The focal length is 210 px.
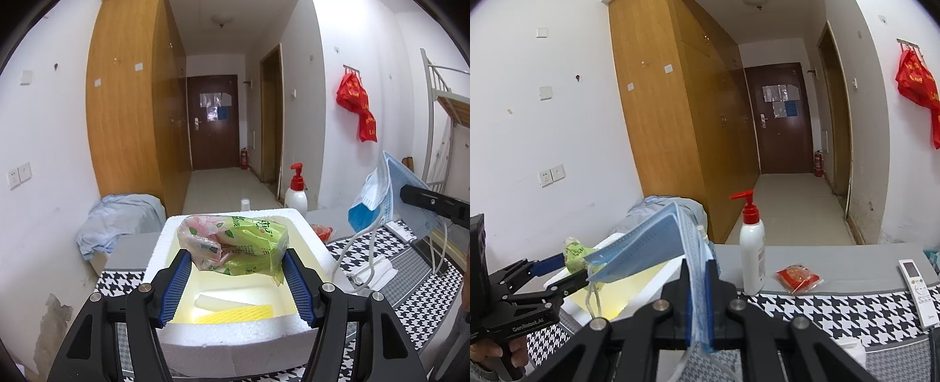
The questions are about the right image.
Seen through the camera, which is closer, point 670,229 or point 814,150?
point 670,229

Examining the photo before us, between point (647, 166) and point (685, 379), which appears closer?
point (685, 379)

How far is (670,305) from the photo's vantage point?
0.241 feet

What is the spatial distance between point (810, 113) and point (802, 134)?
0.41m

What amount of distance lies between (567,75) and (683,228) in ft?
4.99

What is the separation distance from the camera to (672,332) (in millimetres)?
63

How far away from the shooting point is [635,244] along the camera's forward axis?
13.3 cm

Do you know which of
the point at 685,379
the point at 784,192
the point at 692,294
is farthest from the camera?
the point at 784,192

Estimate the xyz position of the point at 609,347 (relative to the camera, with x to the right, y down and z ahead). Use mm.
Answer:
(-36, 57, 54)

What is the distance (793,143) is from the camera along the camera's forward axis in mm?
3424

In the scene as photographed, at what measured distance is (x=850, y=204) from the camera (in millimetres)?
1704

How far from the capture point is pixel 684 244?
0.11m

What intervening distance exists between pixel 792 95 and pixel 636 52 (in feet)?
9.29

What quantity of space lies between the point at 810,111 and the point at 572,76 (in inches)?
137.13

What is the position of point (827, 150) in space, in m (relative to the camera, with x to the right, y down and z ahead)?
(1.878, -0.661, 2.727)

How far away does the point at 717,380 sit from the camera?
0.20 m

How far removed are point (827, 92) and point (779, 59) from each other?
1.38 meters

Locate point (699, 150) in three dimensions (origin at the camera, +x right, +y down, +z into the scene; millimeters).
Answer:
(-39, -292, 1449)

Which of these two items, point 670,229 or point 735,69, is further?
point 735,69

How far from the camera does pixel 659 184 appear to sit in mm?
1659

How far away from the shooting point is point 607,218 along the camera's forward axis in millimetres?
1365

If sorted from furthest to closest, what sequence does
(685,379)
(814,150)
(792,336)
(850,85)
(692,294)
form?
1. (814,150)
2. (850,85)
3. (685,379)
4. (692,294)
5. (792,336)

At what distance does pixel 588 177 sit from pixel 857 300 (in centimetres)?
147.1
